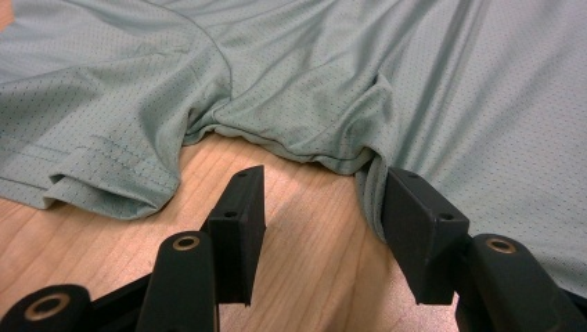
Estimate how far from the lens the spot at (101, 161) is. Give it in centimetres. Looks like 10.5 cm.
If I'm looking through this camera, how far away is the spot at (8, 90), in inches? 4.6 in or so.
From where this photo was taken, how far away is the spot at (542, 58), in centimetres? That's 13.6 cm.
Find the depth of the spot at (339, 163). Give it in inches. Maybe 4.0 in.
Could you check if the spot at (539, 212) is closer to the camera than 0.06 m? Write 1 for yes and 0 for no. 0
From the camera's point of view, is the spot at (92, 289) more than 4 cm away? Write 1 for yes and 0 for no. 1
